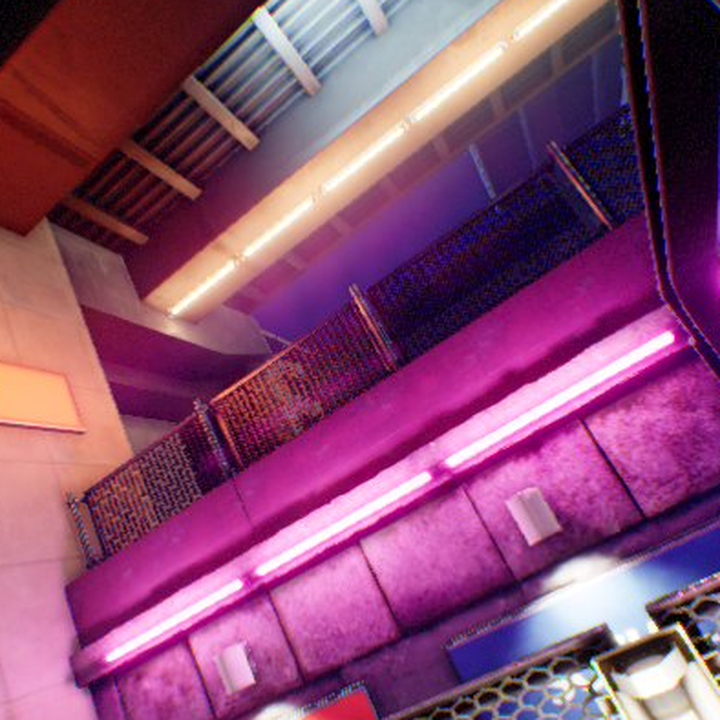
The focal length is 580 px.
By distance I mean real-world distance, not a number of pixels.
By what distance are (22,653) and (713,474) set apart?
7.26 meters

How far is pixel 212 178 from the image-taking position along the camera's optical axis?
13868 mm

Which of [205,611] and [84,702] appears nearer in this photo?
[205,611]

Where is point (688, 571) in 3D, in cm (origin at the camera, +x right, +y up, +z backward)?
(256, -167, -453)

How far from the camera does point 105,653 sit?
649 centimetres

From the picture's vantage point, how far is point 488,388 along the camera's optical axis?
18.4ft

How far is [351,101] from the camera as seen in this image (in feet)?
41.8

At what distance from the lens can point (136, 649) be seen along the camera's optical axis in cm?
633

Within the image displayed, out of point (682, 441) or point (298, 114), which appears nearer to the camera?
point (682, 441)

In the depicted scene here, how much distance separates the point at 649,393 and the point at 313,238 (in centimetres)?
1448

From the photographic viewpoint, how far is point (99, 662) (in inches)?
256

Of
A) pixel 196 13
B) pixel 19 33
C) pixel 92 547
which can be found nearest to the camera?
pixel 92 547

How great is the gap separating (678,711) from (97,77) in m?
10.6

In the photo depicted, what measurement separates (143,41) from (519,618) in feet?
30.8

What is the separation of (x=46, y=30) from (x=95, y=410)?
5.57m

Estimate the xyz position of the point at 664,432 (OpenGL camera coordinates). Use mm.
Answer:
(2511, -627, -4903)

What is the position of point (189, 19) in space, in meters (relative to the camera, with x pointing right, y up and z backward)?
(-2.58, 5.04, -9.22)

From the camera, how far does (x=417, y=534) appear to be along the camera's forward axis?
5524 mm

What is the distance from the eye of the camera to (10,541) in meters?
6.96

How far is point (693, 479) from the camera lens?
4.75 m

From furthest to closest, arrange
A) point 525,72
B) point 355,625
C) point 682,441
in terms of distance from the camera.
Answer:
point 525,72
point 355,625
point 682,441

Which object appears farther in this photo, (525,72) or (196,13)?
(525,72)

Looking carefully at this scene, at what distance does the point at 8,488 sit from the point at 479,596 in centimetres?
615
